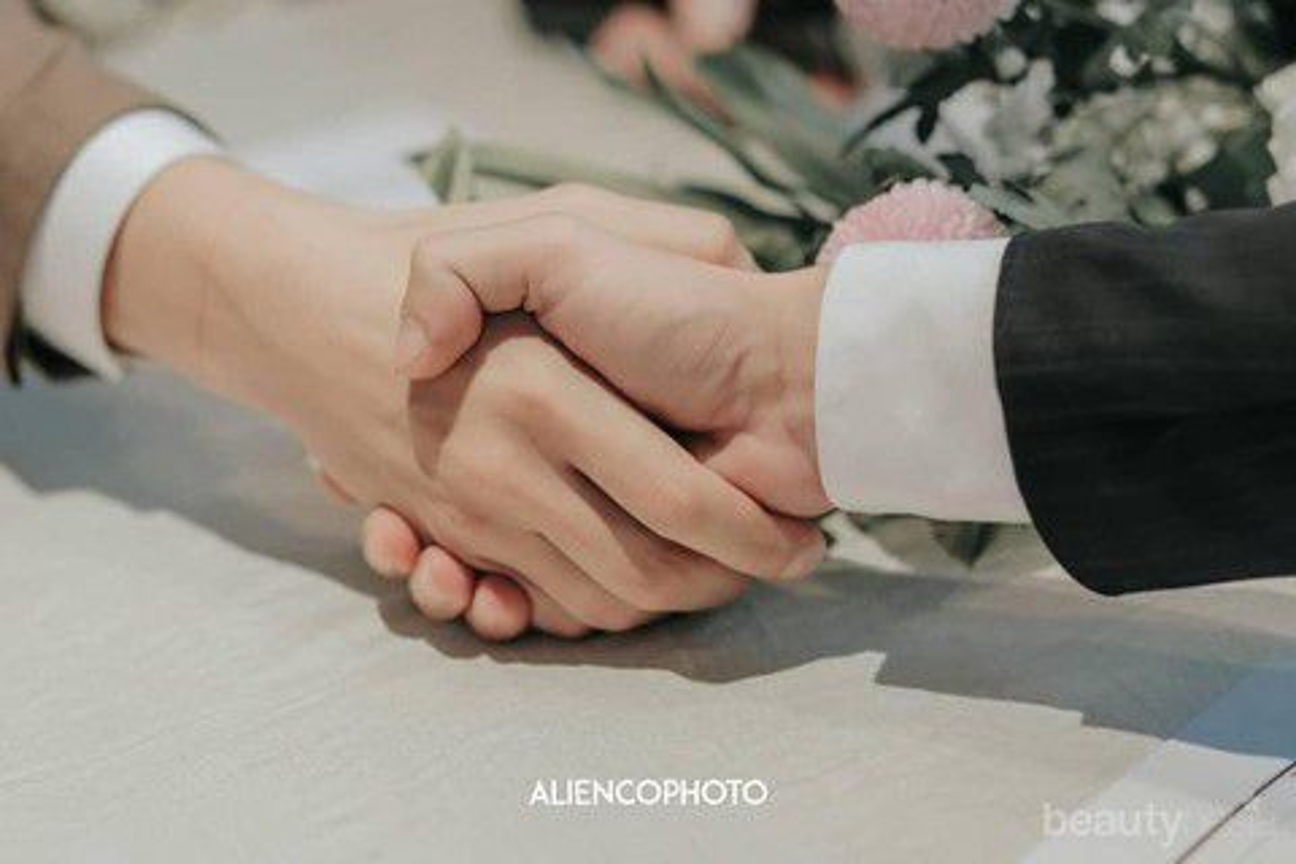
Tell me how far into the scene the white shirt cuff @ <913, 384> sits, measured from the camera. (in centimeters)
82.4 cm
